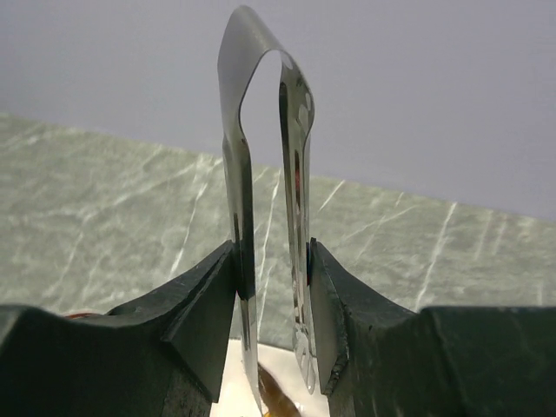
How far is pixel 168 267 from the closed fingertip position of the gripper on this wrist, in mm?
277

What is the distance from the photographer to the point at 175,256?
39.8 centimetres

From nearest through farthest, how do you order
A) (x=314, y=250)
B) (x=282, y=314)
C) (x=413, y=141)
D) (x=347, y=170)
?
1. (x=314, y=250)
2. (x=282, y=314)
3. (x=413, y=141)
4. (x=347, y=170)

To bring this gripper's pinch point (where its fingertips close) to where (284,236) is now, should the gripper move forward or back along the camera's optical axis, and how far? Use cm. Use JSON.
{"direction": "forward", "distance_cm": 26.7}

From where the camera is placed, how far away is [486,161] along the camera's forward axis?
1.324ft

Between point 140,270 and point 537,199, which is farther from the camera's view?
point 537,199

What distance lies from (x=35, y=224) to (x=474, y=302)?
529 millimetres

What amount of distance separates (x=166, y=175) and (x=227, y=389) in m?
0.306

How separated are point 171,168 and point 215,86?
0.138 metres

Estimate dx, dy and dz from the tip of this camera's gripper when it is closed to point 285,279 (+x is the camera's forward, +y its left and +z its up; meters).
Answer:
(0.230, -0.006, -0.062)

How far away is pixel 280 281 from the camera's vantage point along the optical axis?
1.238 ft

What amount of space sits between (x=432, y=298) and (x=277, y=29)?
33.0cm

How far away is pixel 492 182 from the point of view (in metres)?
0.422

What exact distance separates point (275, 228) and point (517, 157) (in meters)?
0.293

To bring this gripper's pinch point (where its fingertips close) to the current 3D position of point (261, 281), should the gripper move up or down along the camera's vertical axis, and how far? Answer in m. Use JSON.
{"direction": "down", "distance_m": 0.064}

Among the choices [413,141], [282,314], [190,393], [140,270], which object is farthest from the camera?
[413,141]

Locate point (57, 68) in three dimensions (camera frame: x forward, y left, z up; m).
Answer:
(0.489, 0.328, 0.200)

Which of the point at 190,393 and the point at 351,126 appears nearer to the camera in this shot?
the point at 190,393

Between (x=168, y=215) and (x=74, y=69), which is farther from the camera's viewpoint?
(x=74, y=69)

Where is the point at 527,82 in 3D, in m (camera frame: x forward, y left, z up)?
(0.327, -0.236, 0.121)

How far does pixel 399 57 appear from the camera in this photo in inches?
13.60

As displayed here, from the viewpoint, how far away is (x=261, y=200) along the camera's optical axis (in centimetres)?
45.6

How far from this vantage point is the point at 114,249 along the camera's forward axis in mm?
404

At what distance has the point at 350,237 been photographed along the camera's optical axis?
41.5 cm

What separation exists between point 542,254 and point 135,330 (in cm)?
47.8

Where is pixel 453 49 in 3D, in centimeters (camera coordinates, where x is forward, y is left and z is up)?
(32.5, -16.3, 15.1)

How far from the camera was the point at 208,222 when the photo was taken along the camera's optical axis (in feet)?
1.414
